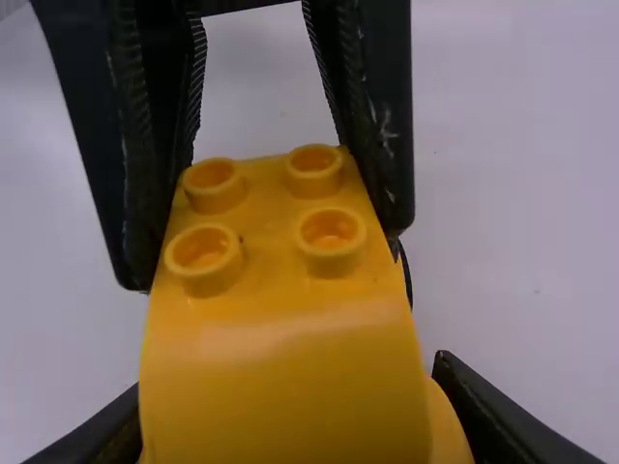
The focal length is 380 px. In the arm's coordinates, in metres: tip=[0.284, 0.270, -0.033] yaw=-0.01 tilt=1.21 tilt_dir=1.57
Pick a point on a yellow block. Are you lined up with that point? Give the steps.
Yellow block: pixel (280, 368)
Where the gripper would land if it went straight down: (313, 375)
Offset right in the picture ≈ -0.003 m
Offset up in the picture ≈ -0.020 m
Picture right, in the arm's axes = (cos(yaw), sin(yaw)) = (cos(-0.01), sin(-0.01)) = (1.000, -0.010)
Picture up, in the arm's axes = (-sin(yaw), cos(yaw)) = (0.010, 1.000)
Move = offset right × picture right + offset up × picture up = -0.003 × (1.000, -0.010) + (-0.020) × (0.010, 1.000) = (-0.003, -0.020) m
Goal = tip + move = (0.284, 0.270) + (-0.003, -0.020) = (0.281, 0.250) m
Distance to move = √((-0.003)² + (-0.020)²) = 0.02022 m
Lined up (within 0.02 m)? 0.02022 ≥ 0.02, so no
